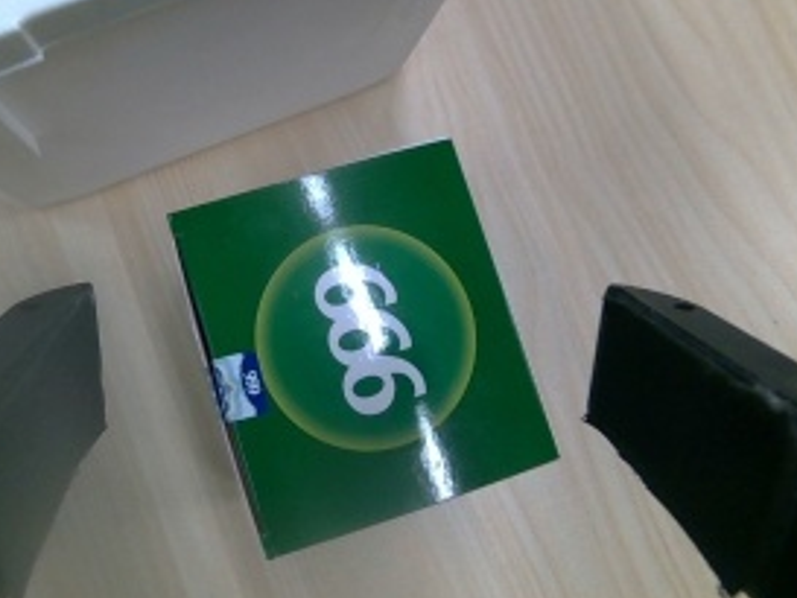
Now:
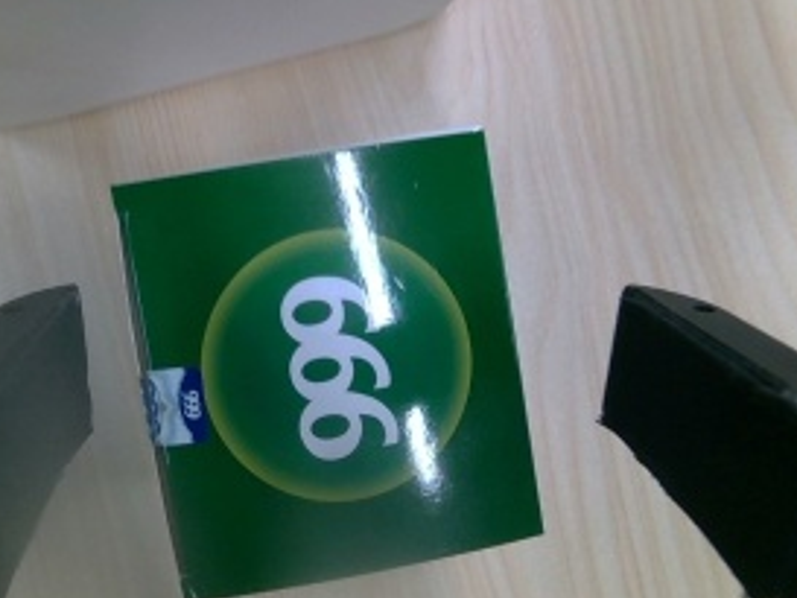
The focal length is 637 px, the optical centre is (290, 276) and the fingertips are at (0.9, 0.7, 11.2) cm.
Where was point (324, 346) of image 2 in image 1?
[354, 320]
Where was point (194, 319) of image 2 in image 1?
[244, 312]
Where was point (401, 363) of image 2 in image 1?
[419, 328]
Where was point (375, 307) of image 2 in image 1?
[391, 285]
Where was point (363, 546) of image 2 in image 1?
[408, 488]
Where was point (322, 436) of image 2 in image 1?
[362, 394]
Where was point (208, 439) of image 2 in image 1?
[269, 409]
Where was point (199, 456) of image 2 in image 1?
[263, 426]
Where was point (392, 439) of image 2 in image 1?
[421, 390]
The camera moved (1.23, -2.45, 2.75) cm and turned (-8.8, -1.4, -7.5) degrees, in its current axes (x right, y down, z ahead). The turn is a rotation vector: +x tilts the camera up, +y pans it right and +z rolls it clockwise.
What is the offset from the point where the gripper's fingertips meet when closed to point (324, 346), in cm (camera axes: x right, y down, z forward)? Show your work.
Same point in image 1: (354, 320)
Lens distortion: small
Without the rotation = (354, 320) rotated by (8.8, 1.4, 7.5) degrees = (370, 231)
Parallax in y = 231 - 346 = -115 px
Pixels from centre = 231 - 276 = -45 px
Depth = (focal length * move down - pixels from centre * move ahead) / parallax = (637 * (-2.45) - (-45) * 2.75) / (-115) = (-1560.65 - (-123.75)) / (-115) = -1436.9 / (-115) = 12.5 cm
Right of the camera = (x - centre x) * depth / focal length = (324 - 290) * 12.5 / 637 = 0.7 cm
Down from the camera = (y - centre y) * depth / focal length = (346 - 276) * 12.5 / 637 = 1.4 cm
Offset = (right, down, depth) - fingertips = (0.7, 1.4, 12.5) - (0.9, 0.7, 11.2) = (-0.2, 0.7, 1.3) cm
Between the fingers? maybe
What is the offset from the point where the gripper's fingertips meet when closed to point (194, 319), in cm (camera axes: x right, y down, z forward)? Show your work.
Same point in image 1: (244, 312)
Lens distortion: small
Without the rotation = (244, 312) rotated by (8.8, 1.4, 7.5) degrees = (262, 209)
Parallax in y = 209 - 319 = -110 px
Pixels from centre = 209 - 276 = -67 px
Depth = (focal length * move down - pixels from centre * move ahead) / parallax = (637 * (-2.45) - (-67) * 2.75) / (-110) = (-1560.65 - (-184.25)) / (-110) = -1376.4 / (-110) = 12.5 cm
Right of the camera = (x - centre x) * depth / focal length = (194 - 290) * 12.5 / 637 = -1.9 cm
Down from the camera = (y - centre y) * depth / focal length = (319 - 276) * 12.5 / 637 = 0.8 cm
Offset = (right, down, depth) - fingertips = (-1.9, 0.8, 12.5) - (0.9, 0.7, 11.2) = (-2.8, 0.1, 1.3) cm
Between the fingers? maybe
